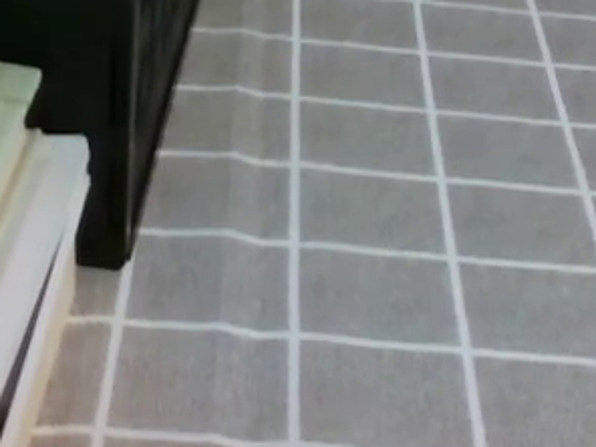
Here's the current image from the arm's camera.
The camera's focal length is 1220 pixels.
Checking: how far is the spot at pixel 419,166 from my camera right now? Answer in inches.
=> 15
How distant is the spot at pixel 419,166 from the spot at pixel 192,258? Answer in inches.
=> 3
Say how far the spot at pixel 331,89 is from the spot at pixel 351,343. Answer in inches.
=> 5
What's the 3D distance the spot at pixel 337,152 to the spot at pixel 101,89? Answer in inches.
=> 4
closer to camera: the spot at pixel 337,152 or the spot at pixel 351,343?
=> spot at pixel 351,343
